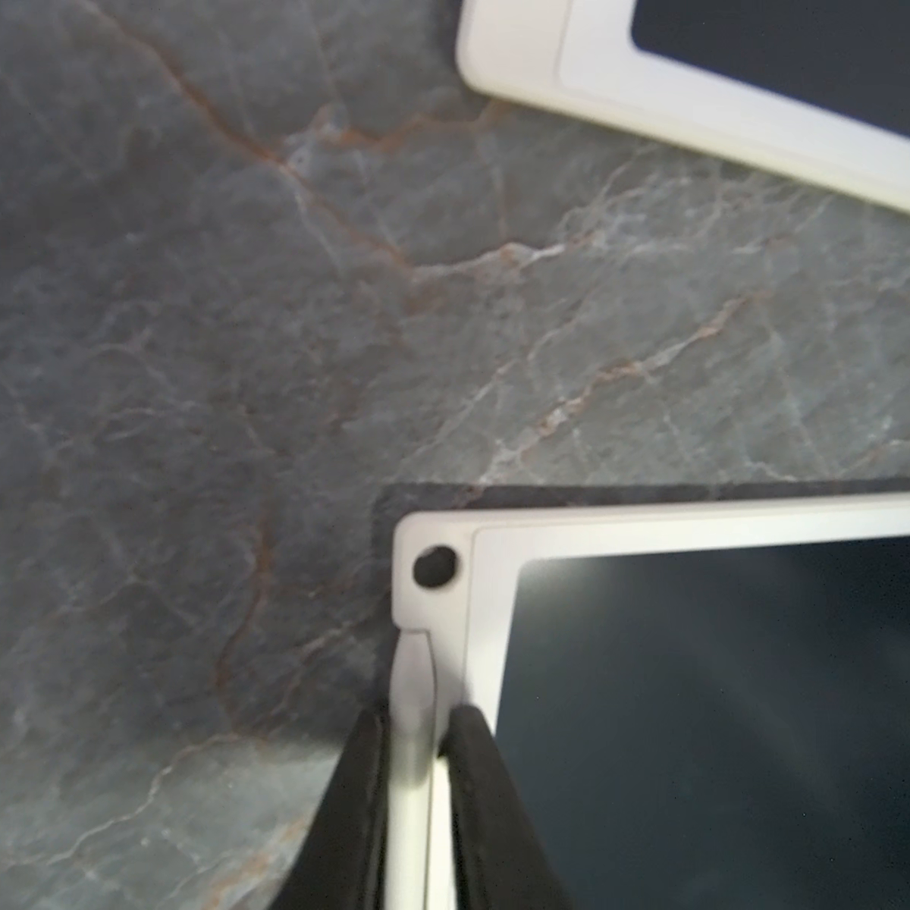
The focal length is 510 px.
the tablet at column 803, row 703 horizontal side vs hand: Right.
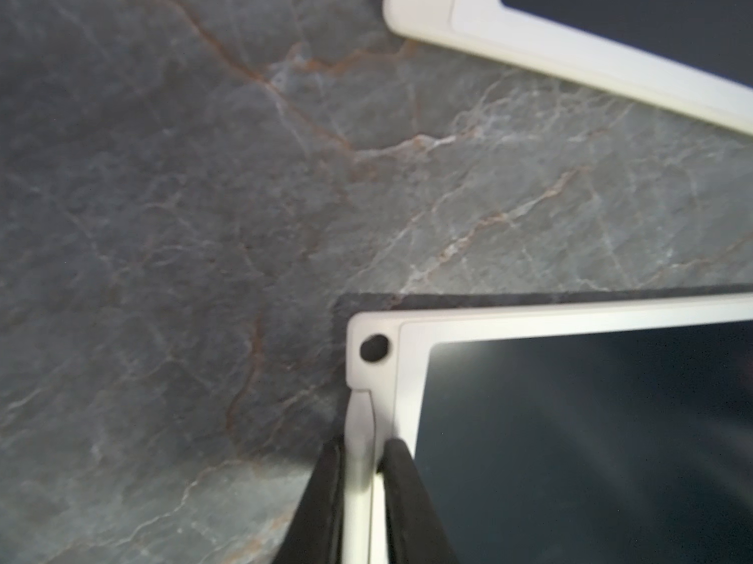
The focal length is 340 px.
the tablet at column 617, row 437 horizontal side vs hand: Right.
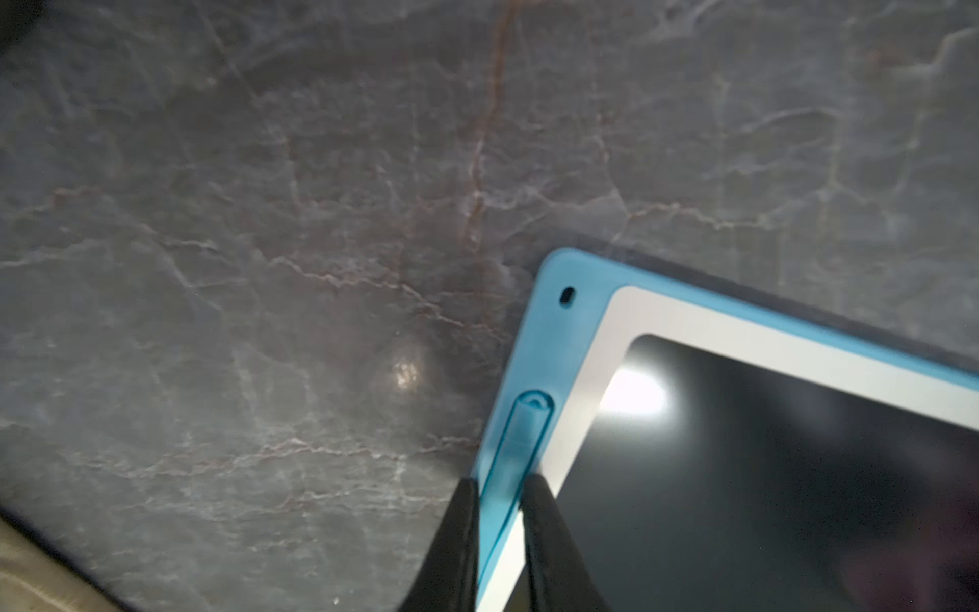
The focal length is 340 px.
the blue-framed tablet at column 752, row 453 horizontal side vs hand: Right.
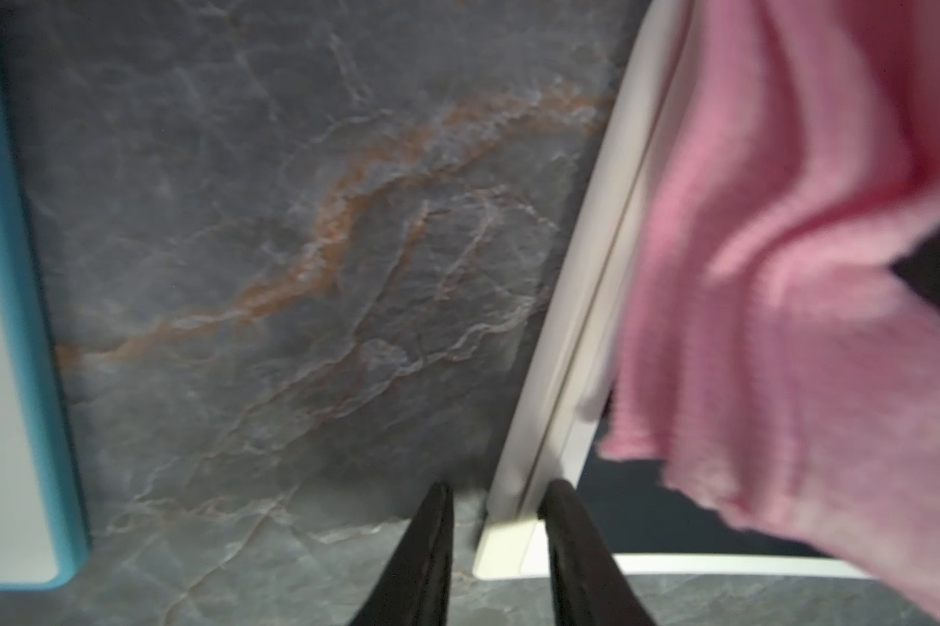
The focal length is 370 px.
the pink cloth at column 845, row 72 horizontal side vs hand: Right.
